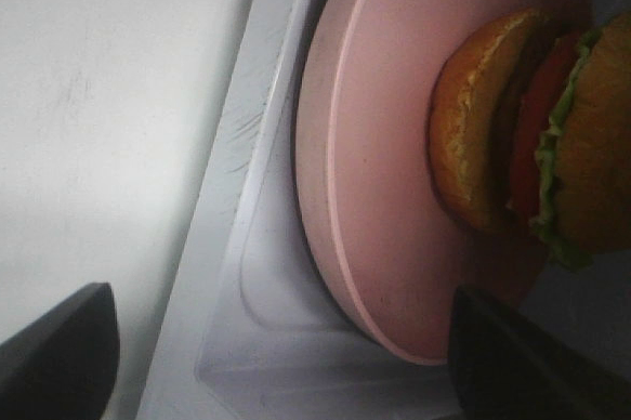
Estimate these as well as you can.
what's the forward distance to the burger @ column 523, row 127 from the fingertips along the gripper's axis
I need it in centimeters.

12.9cm

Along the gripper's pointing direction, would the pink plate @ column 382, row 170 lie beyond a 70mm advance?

yes

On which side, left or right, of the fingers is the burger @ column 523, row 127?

right

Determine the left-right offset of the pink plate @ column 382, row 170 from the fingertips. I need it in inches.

right by 1.9in

